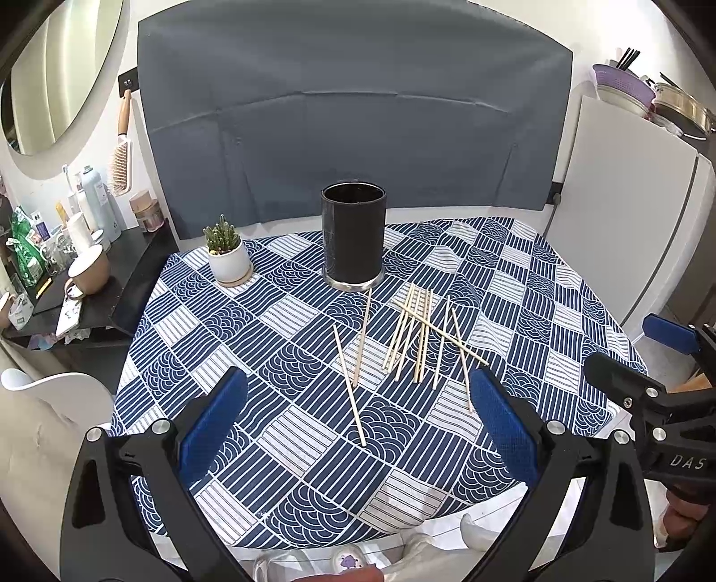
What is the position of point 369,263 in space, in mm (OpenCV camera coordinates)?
(22, -47, 464)

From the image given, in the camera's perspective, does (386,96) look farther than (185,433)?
Yes

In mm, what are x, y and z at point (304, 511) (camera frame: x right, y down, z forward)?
(-55, 237, 223)

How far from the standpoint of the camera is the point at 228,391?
9.0 cm

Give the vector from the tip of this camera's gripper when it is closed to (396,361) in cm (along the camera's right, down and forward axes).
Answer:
(5.6, 6.3, 24.7)

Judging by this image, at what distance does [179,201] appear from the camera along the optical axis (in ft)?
1.819

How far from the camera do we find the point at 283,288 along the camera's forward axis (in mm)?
485

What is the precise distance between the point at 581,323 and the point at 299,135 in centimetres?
72.0

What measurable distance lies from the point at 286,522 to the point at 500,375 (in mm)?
336

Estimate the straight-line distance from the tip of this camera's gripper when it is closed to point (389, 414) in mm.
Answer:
222

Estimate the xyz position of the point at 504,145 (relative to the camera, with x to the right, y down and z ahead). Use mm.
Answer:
(416, -410, 613)

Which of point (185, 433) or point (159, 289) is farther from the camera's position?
point (159, 289)

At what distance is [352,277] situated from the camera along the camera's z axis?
470 millimetres

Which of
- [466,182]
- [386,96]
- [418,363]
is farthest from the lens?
[466,182]

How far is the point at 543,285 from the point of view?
505 millimetres

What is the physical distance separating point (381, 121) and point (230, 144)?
34.2 centimetres

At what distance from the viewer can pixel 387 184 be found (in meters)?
0.653

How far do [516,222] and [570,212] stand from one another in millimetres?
304

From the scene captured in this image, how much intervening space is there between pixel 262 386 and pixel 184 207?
50.8 centimetres

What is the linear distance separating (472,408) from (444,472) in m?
0.096

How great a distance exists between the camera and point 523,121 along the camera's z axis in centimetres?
56.4

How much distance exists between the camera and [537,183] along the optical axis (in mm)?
714

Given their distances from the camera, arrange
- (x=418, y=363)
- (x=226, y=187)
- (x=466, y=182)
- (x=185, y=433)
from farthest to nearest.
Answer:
(x=466, y=182)
(x=226, y=187)
(x=418, y=363)
(x=185, y=433)

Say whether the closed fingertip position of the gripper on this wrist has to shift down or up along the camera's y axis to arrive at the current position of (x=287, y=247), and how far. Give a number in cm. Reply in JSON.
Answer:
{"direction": "up", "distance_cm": 12.9}

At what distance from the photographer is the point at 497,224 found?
65.9 centimetres

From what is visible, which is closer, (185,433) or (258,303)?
(185,433)

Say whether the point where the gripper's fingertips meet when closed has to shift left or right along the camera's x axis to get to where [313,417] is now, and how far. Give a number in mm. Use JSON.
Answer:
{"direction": "left", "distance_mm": 53}
